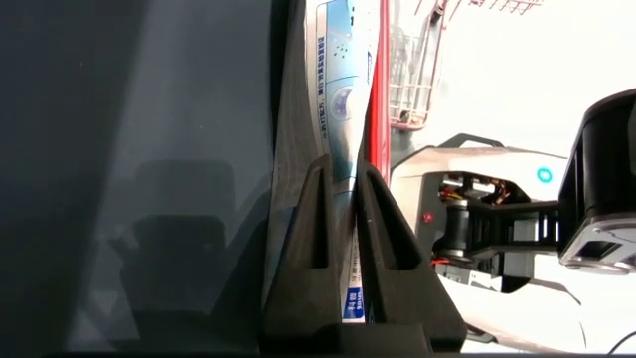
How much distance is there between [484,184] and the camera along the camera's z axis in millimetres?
761

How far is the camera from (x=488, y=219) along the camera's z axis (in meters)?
0.72

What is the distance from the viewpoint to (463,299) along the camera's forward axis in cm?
69.1

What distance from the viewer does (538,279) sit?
28.52 inches

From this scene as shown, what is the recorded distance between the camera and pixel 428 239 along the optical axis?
746 millimetres

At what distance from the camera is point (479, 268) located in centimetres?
73.4

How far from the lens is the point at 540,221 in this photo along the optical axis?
628 millimetres

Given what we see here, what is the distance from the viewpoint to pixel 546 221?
611 mm

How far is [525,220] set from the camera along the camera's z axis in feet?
2.17
